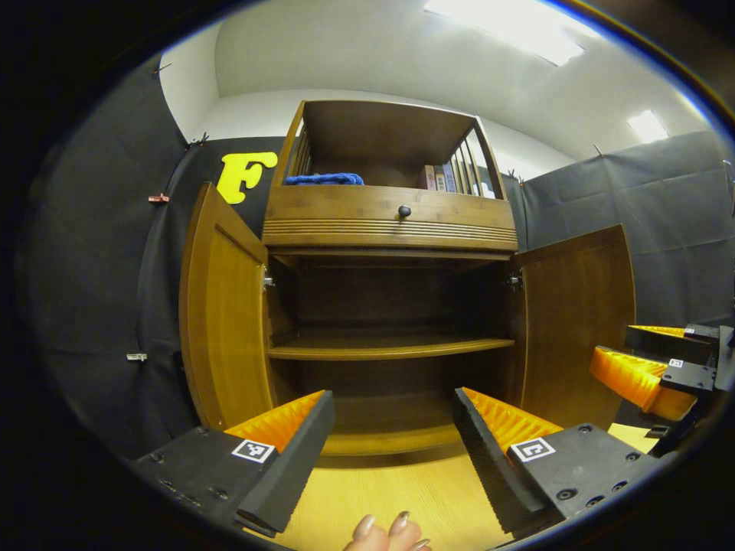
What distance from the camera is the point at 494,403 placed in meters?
0.106

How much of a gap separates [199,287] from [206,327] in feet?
0.149

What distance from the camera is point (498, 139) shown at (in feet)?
5.321

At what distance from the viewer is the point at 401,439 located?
455mm

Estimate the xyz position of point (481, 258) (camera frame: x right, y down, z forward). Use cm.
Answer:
(21.6, -3.8, 43.0)

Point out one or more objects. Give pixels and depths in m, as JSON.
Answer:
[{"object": "blue cloth", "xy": [325, 179], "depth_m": 0.515}, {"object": "shoe cabinet", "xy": [390, 229], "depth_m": 0.408}]

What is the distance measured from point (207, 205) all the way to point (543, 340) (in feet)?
1.770

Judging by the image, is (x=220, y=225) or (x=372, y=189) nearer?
(x=220, y=225)

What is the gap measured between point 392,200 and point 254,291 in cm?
29.4

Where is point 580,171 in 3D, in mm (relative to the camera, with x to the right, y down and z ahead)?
(1113, -648, 814)

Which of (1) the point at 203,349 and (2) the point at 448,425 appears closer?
(1) the point at 203,349

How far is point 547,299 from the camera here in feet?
1.153

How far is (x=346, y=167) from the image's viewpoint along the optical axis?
0.851m

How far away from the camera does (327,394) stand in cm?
14.2

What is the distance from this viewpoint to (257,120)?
1.105 meters

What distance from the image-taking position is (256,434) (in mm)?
84

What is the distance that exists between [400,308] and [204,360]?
24.68 inches

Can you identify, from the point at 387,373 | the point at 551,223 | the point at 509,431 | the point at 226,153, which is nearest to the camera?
the point at 509,431
